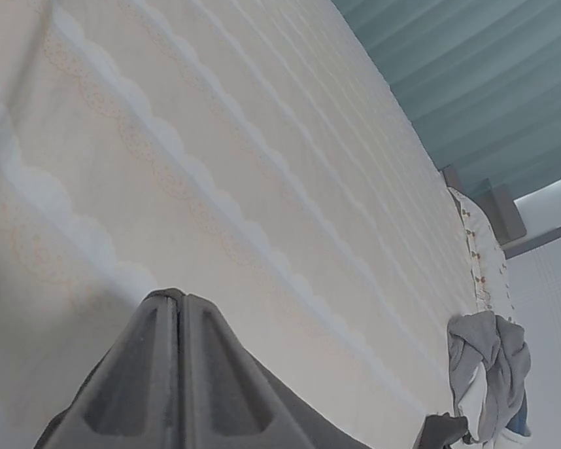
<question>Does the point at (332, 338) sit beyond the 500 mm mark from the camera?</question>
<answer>no</answer>
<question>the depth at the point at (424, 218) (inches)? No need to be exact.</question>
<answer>about 28 in</answer>
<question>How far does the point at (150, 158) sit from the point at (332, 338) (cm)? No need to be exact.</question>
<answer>about 19 cm</answer>
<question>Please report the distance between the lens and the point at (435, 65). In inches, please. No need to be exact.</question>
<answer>about 53 in</answer>
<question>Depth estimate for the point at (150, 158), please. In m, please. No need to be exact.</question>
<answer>about 0.16 m</answer>
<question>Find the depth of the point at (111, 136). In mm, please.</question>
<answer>about 146 mm</answer>
